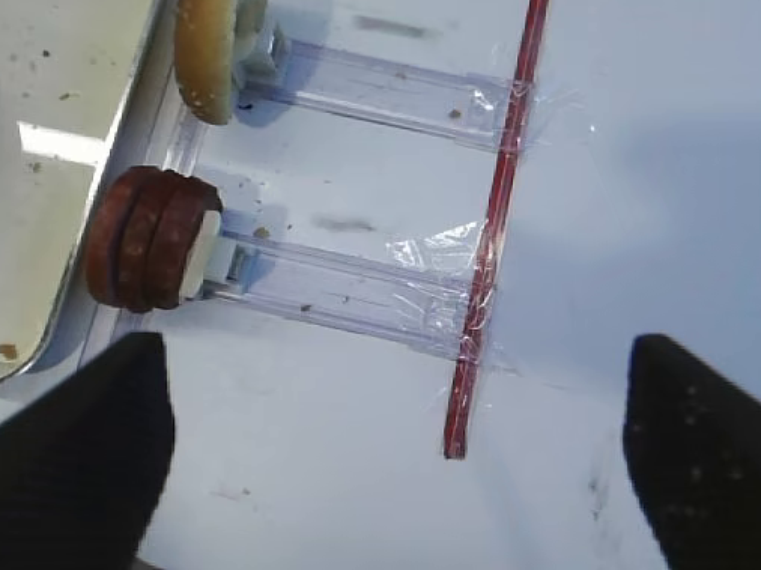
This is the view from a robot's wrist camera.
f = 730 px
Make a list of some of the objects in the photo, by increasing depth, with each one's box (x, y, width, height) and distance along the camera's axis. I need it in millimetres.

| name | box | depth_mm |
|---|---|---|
| brown burger patty | [86, 167, 75, 140] | 312 |
| brown burger patty | [117, 170, 69, 143] | 314 |
| brown burger patty | [143, 177, 80, 133] | 318 |
| clear plastic rail | [202, 227, 267, 131] | 367 |
| clear plastic rail | [239, 42, 286, 110] | 390 |

